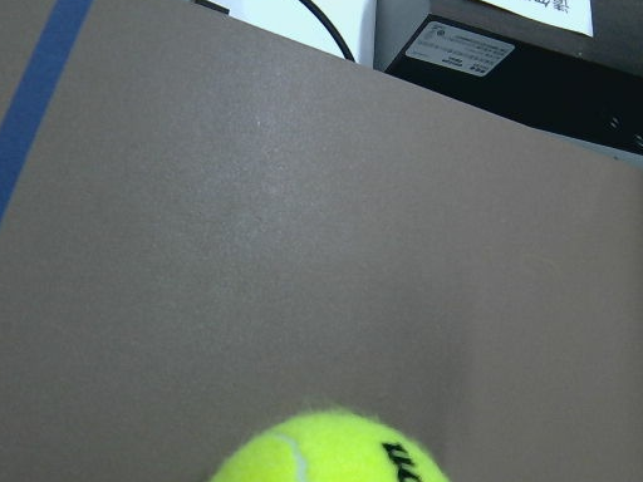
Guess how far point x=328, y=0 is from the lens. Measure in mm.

355 mm

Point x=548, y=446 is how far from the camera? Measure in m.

0.204 m

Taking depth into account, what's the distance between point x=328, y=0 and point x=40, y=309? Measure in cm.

26.7 cm

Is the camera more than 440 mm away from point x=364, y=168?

no

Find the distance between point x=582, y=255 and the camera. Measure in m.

0.232 m

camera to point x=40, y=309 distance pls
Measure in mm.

162 mm

